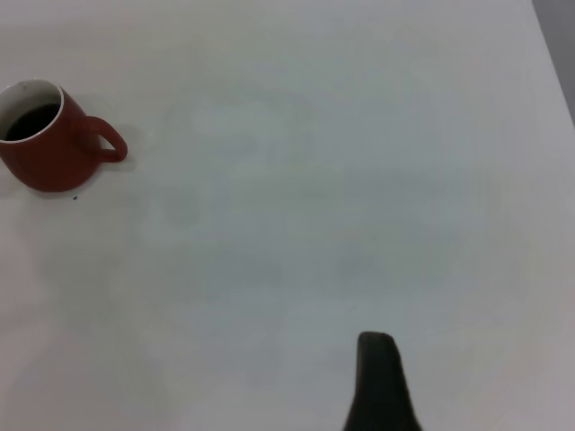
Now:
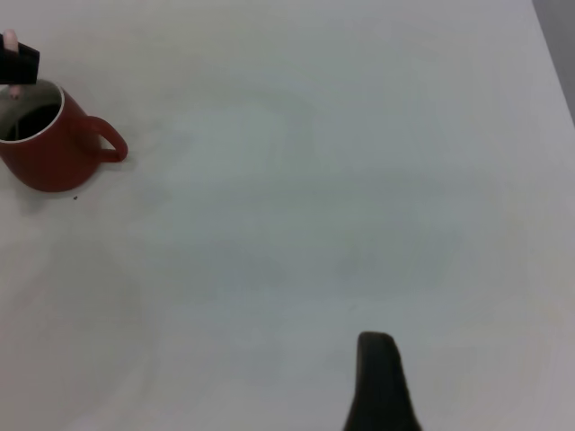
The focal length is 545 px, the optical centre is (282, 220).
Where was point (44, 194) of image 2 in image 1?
[44, 194]
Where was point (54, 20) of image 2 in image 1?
[53, 19]
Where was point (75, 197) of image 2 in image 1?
[74, 197]
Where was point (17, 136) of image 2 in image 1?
[17, 135]
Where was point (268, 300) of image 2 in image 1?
[268, 300]
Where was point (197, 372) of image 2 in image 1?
[197, 372]
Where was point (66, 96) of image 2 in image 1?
[66, 96]
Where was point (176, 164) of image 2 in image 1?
[176, 164]
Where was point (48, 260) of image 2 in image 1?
[48, 261]
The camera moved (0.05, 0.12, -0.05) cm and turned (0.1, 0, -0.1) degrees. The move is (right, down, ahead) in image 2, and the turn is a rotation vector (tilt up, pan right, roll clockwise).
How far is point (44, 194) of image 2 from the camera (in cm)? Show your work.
In image 1: (44, 194)
Lens distortion: small
Corrected for the turn = (44, 194) rotated by (-0.1, 0, 0.1) degrees = (44, 195)
Disparity in y = 195 - 194 = 1 px, too small to triangulate
Depth by eye ≈ 58.7 cm
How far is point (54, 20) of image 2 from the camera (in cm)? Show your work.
In image 1: (53, 19)
Lens distortion: small
Corrected for the turn = (53, 19) rotated by (-0.1, 0, 0.1) degrees = (53, 20)
Disparity in x = 53 - 54 = -1 px, too small to triangulate
Depth by eye ≈ 72.8 cm
